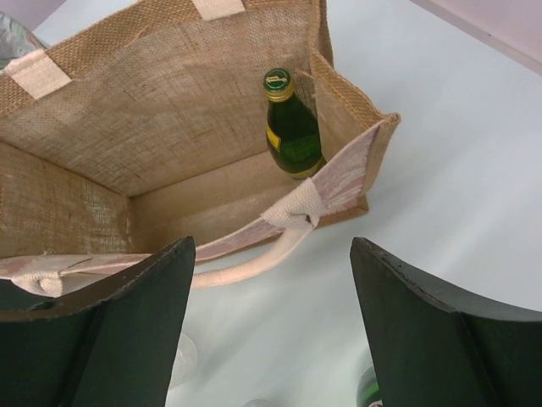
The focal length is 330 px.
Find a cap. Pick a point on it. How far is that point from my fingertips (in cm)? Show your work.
Where the fingertips would meet: pixel (272, 242), depth ≈ 14.9 cm
Cap: pixel (279, 85), depth ≈ 29.5 cm
Forward = object depth - fingertip depth = 29.5 - 14.9 = 14.6 cm
Right of the fingertips ≈ 0.6 cm
Down from the fingertips ≈ -12.4 cm
Total distance = √(forward² + right² + down²) = √(14.6² + 0.6² + (-12.4)²) = 19.2 cm
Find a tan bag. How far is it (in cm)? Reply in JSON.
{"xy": [132, 127], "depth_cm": 38.2}
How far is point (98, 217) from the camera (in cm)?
40.8
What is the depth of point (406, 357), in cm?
8.9
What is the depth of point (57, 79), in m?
0.286
